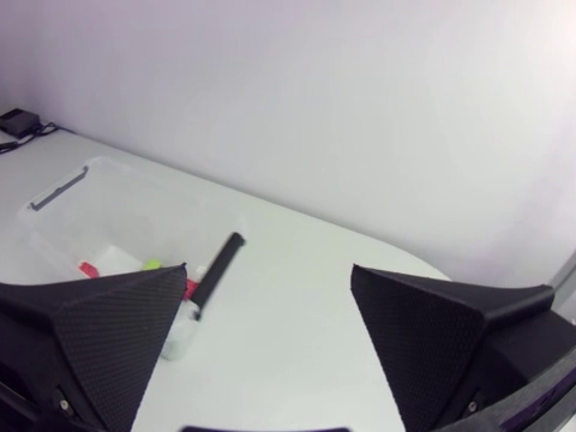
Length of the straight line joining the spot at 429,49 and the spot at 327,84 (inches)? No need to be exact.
about 9 inches
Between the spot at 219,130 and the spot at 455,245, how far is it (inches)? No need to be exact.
about 27 inches
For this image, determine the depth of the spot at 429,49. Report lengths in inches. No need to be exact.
about 16 inches
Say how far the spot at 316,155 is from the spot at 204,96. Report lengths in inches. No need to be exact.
about 11 inches
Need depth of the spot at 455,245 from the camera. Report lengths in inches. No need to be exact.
about 26 inches
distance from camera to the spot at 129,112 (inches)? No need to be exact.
about 25 inches
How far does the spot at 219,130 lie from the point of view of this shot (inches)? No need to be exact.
about 24 inches
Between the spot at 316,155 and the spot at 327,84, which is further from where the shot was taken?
the spot at 316,155
